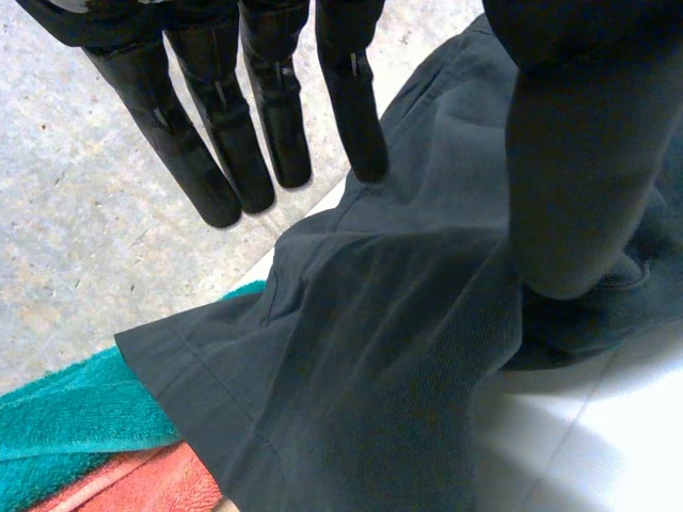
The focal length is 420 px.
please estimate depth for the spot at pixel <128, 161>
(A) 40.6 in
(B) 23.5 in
(B)
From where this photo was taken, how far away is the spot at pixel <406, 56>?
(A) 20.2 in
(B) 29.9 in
(B)
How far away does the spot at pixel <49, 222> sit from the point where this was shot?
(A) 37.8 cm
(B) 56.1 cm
(B)
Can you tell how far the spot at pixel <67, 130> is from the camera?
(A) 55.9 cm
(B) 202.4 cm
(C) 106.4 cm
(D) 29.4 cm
(A)
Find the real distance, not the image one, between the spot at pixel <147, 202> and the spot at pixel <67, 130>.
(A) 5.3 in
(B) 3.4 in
(A)
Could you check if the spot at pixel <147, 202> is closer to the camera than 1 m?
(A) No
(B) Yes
(B)
